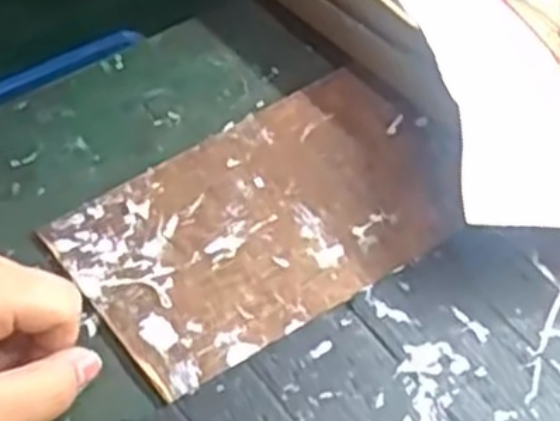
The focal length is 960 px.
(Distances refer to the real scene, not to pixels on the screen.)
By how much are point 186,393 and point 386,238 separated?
12.4cm

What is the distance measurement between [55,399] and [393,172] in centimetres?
20.9

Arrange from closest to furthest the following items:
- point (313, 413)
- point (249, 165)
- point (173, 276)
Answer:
1. point (313, 413)
2. point (173, 276)
3. point (249, 165)

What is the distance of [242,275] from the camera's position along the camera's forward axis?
444mm

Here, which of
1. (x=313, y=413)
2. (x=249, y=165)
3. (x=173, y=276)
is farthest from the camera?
(x=249, y=165)

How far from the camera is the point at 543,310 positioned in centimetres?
43.9

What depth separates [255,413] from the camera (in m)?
0.399

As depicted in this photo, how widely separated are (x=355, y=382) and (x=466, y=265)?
0.082 m

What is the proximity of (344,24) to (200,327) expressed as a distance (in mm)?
200

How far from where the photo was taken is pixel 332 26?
0.539m

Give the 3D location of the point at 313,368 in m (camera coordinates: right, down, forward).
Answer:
(0.014, 0.067, 0.413)

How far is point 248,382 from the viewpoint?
40.8cm

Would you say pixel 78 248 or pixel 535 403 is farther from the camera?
pixel 78 248

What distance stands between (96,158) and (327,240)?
0.127 m

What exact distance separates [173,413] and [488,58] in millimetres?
255

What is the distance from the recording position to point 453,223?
468 millimetres

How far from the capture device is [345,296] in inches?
17.26

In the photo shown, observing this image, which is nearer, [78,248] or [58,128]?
[78,248]

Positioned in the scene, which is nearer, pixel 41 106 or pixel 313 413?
pixel 313 413

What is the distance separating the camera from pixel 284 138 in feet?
1.637

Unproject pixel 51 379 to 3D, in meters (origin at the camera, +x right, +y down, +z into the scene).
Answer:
(-0.087, 0.064, 0.368)

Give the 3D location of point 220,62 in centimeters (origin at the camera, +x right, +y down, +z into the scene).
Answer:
(-3.3, -8.2, 53.2)

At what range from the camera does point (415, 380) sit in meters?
0.413
